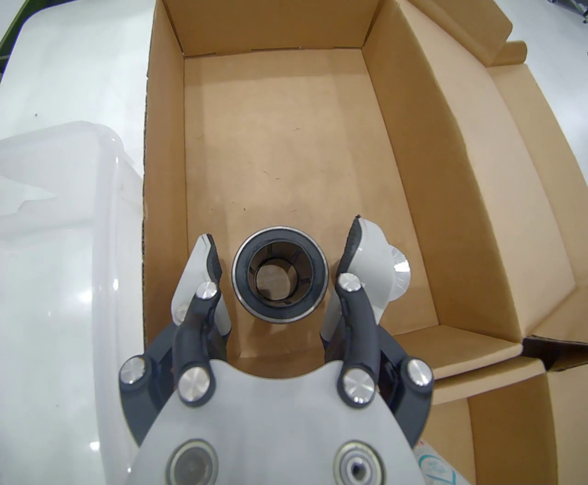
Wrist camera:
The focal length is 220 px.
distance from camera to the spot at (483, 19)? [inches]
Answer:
8 inches
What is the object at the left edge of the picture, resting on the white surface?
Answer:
It is a translucent plastic container.
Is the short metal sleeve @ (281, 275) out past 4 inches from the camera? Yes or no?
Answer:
yes
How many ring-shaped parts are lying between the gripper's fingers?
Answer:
There is one.
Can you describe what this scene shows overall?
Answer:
A two-fingered gripper reaches into an open cardboard box, with its fingers on either side of a dark ring-shaped part with a metallic rim. A translucent plastic container stands to the left on a white surface. Part of another cardboard box is visible at the lower right.
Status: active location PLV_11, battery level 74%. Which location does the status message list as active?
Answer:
PLV_11
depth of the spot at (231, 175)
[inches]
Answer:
8 inches
